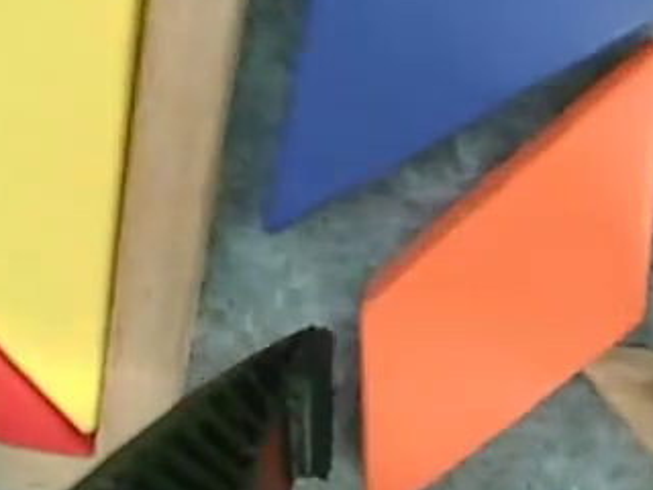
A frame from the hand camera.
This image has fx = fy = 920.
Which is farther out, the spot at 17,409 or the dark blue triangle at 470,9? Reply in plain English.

The spot at 17,409 lies farther out.

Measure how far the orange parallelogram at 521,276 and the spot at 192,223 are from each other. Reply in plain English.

Roughly 4.0 cm in a straight line.

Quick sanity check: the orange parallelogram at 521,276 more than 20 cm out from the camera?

Nope

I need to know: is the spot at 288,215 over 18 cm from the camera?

Nope

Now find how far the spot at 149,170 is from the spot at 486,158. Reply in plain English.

Just about 4.1 cm.

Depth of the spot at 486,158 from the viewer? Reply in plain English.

11.3 cm from the camera.

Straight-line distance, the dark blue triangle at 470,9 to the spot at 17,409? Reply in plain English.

I'd say 7.8 cm.

